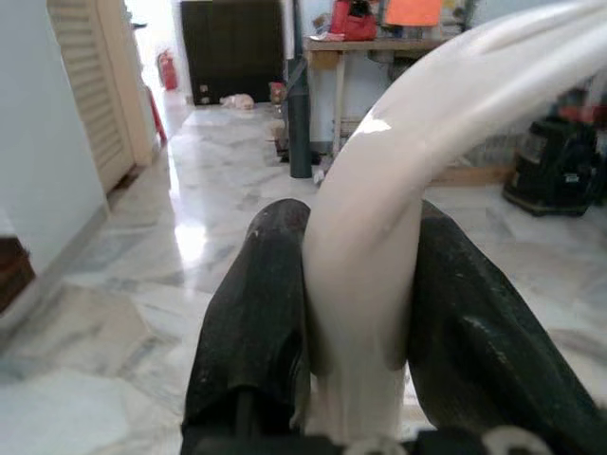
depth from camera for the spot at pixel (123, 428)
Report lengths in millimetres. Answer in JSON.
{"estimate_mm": 892}
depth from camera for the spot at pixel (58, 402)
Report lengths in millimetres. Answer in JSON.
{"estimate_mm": 950}
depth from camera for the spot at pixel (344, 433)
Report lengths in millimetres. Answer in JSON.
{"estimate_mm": 81}
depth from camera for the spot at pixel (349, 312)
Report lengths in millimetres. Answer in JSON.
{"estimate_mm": 66}
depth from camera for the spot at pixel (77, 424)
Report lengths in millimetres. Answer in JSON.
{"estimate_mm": 903}
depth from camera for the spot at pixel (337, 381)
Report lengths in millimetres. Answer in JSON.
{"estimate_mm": 73}
